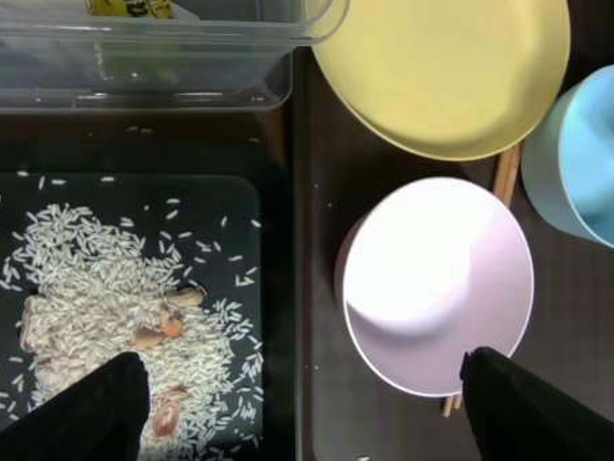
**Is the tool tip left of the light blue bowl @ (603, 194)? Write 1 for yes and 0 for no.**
1

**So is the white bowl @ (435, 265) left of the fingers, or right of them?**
right

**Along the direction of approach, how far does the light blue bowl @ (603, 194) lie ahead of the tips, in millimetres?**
223

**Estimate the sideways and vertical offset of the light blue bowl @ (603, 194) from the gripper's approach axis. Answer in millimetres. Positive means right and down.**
[220, 53]

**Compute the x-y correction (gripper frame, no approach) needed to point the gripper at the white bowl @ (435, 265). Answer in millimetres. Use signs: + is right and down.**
[88, 82]

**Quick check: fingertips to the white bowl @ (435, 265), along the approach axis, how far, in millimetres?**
174

